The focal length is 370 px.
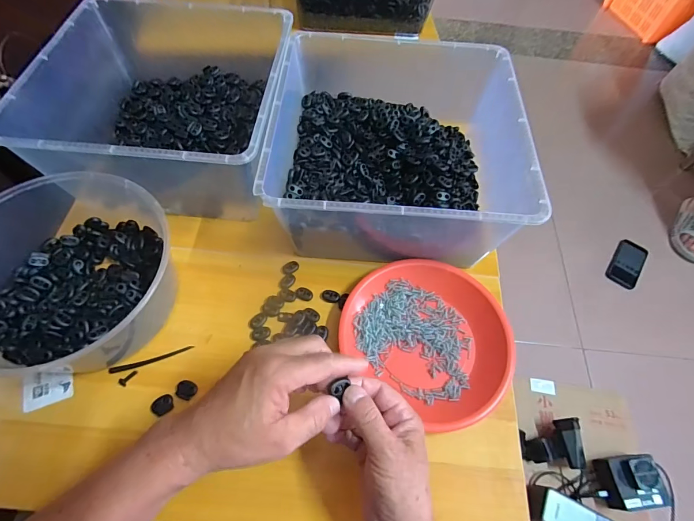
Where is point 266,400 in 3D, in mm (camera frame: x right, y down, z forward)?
(-59, 102, 270)

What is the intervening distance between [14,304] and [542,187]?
1.927 ft

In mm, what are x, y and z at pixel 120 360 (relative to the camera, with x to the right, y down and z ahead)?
(-254, 112, 415)

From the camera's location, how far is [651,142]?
152.9 cm

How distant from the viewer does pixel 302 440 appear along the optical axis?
0.28m

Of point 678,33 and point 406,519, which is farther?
point 678,33

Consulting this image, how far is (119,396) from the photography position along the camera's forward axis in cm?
40.1

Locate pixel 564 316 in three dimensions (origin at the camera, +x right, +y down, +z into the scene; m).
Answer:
(0.601, 0.155, 1.020)

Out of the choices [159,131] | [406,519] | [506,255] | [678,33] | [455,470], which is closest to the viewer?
[406,519]

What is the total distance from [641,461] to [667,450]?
3.641 ft

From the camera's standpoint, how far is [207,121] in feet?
1.79

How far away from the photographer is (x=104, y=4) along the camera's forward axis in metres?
0.54

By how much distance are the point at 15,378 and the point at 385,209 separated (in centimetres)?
43.8

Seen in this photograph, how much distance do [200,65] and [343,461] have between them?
617 mm

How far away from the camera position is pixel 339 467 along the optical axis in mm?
395

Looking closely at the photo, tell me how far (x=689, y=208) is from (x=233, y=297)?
1415 mm

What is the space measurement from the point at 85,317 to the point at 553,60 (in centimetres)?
196.6

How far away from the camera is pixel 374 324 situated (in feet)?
1.44

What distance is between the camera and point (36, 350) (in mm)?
384

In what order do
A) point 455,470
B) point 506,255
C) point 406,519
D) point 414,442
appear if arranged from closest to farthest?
point 406,519, point 414,442, point 455,470, point 506,255

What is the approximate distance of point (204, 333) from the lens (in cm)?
43.8

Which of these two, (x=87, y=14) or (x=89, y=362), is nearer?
(x=89, y=362)

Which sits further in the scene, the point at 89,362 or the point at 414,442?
the point at 89,362
